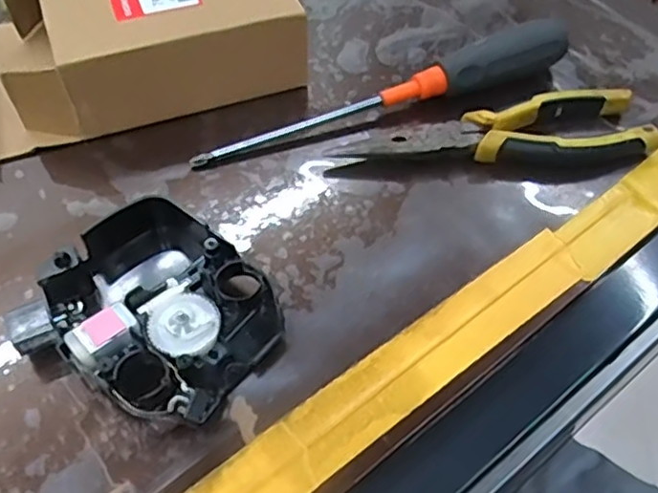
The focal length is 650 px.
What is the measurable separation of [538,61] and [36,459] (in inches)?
14.46

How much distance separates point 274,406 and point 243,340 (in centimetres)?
3.4

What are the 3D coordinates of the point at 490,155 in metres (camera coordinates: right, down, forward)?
(0.096, -0.054, 0.386)

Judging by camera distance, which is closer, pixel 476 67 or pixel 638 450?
pixel 476 67

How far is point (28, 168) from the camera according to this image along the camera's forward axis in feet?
1.273

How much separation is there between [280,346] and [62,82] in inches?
7.66

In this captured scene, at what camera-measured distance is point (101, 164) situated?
0.393m

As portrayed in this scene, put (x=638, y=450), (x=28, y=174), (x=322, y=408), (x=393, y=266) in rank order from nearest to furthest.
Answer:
(x=322, y=408) → (x=393, y=266) → (x=28, y=174) → (x=638, y=450)

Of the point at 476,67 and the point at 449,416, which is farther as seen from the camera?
the point at 476,67

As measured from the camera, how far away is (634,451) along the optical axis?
3.675ft

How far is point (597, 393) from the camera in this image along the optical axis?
1.128 feet

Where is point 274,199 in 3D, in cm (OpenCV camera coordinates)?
(-3.1, -2.7, 37.7)

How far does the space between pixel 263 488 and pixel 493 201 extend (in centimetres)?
20.6

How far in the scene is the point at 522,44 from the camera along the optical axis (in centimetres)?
41.5

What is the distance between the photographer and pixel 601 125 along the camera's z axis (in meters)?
0.418

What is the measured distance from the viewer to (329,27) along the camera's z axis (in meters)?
0.478

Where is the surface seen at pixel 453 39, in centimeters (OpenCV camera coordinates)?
(8.9, -14.8, 46.6)

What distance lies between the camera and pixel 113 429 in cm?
29.6

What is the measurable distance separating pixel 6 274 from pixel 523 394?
0.903 feet

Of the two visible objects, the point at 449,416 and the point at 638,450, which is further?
the point at 638,450

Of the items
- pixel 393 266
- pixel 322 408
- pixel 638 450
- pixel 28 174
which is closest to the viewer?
pixel 322 408

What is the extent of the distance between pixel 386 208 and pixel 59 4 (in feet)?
0.747

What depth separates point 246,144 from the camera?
396 mm
